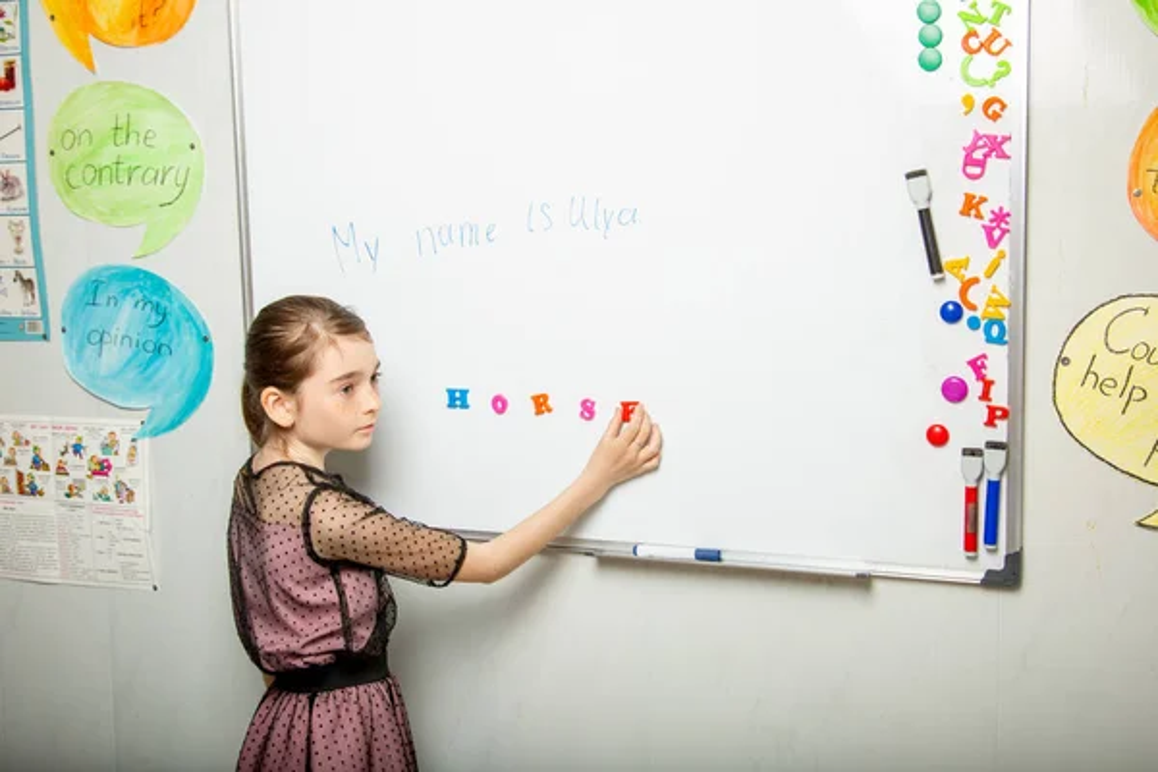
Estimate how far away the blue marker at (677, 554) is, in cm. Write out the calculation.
Opposite edges: (632, 551), (722, 556)
True size across the view ≈ 13.0 cm
Apparent size = √((722 - 632)² + (556 - 551)²) = 90 px
Focal length ≈ 1000 px
Depth = focal length · true size / apparent size = 1000 · 13.0 / 90 = 144.4 cm
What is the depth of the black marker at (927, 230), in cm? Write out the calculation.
Opposite edges: (915, 169), (936, 281)
True size across the view ≈ 14.4 cm
Apparent size = √((936 - 915)² + (281 - 169)²) = 114 px
Depth = focal length · true size / apparent size = 1000 · 14.4 / 114 = 126.3 cm
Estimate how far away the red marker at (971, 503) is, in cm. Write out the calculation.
Opposite edges: (971, 447), (971, 558)
True size across the view ≈ 14.4 cm
Apparent size = 558 - 447 = 111 px
Depth = focal length · true size / apparent size = 1000 · 14.4 / 111 = 129.7 cm
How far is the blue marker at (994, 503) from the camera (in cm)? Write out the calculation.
Opposite edges: (996, 441), (994, 551)
True size across the view ≈ 14.1 cm
Apparent size = √((996 - 994)² + (551 - 441)²) = 110 px
Depth = focal length · true size / apparent size = 1000 · 14.1 / 110 = 128.2 cm
